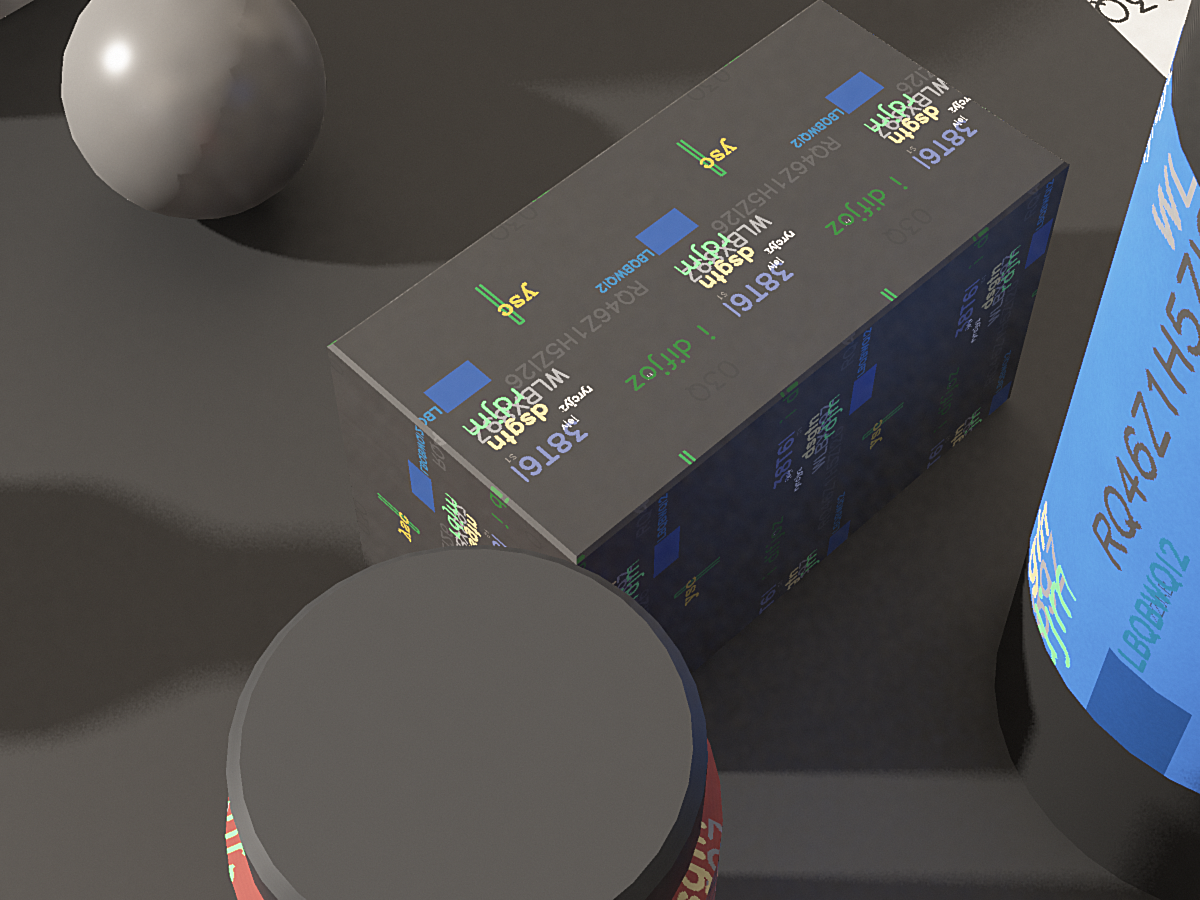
<question>How far is the box @ (712, 334) from where the picture was taken in cm? Answer in a sentence.</question>
<answer>I'd say 35.9 cm.</answer>
<question>Determine whether the surface at (706, 503) is positioned farther from the camera than the ball @ (194, 100). Return a boolean.</question>
<answer>False</answer>
<question>what depth is the surface at (933, 54) at
[cm] Answer in a sentence.</question>
<answer>The camera is 50.2 cm from the surface at (933, 54).</answer>
<question>What is the depth value of the surface at (456, 775) in cm? Tell me briefly.</question>
<answer>Roughly 26.4 cm.</answer>
<question>depth of the surface at (1114, 761)
[cm] Tell me briefly.</question>
<answer>35.3 cm from the camera.</answer>
